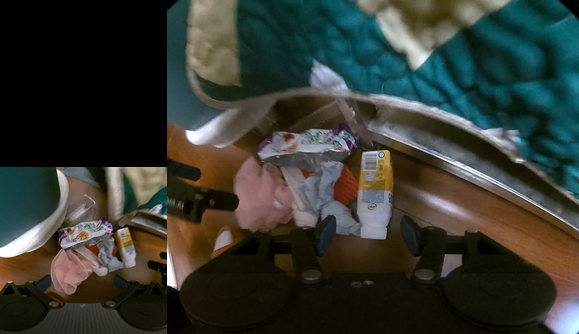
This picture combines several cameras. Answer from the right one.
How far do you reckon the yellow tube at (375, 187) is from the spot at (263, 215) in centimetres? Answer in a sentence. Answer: They're about 17.8 cm apart.
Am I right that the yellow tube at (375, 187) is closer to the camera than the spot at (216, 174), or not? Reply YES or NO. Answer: YES
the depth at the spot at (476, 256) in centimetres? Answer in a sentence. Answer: I'd estimate 6.2 cm.
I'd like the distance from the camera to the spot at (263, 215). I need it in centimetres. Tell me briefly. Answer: 25.8 cm, roughly.
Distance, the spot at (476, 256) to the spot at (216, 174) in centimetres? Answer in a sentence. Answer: The distance is about 54.8 cm.
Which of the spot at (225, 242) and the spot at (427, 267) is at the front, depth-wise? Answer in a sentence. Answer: Pretty sure it's the spot at (427, 267).
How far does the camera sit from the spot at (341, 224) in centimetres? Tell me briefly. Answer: Roughly 27.3 cm from the viewpoint.
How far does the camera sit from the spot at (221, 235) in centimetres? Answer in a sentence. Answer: The camera is 30.7 cm from the spot at (221, 235).
